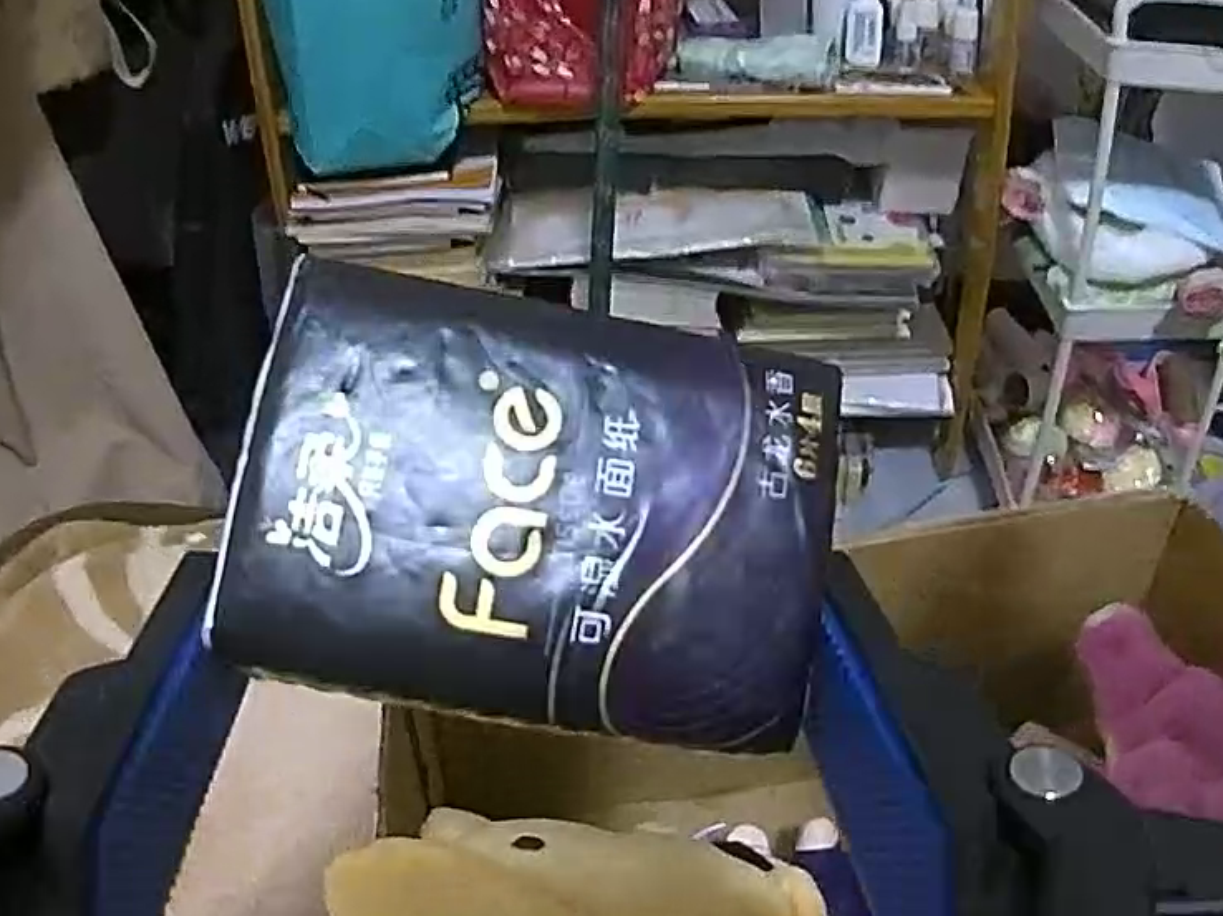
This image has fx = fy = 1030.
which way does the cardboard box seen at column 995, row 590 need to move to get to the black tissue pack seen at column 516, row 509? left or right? left
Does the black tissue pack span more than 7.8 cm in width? no
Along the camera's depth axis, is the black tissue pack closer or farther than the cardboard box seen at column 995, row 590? closer
